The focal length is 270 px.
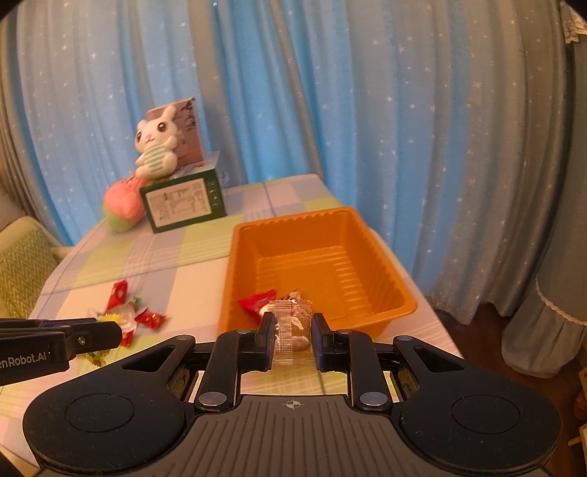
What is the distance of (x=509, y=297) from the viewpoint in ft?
3.437

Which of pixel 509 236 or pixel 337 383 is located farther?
pixel 509 236

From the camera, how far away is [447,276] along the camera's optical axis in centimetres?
112.9

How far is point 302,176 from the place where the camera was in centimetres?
87.3

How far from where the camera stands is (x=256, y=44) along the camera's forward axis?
0.720 metres

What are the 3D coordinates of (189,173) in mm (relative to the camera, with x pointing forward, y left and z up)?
(614, 250, 196)

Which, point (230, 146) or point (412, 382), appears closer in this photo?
point (412, 382)

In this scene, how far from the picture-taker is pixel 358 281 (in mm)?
418

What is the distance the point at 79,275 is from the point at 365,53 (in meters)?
1.028

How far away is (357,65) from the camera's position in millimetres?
712

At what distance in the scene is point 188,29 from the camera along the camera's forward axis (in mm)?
650

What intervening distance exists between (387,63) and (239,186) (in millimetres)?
630

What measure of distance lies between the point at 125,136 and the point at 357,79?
0.880 meters

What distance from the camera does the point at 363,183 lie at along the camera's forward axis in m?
0.958

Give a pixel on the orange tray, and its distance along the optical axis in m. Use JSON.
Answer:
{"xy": [385, 279], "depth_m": 0.333}

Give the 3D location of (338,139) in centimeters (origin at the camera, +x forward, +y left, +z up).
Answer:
(87.4, -15.5, 39.0)

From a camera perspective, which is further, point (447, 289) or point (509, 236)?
point (447, 289)

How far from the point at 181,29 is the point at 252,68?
0.310 m
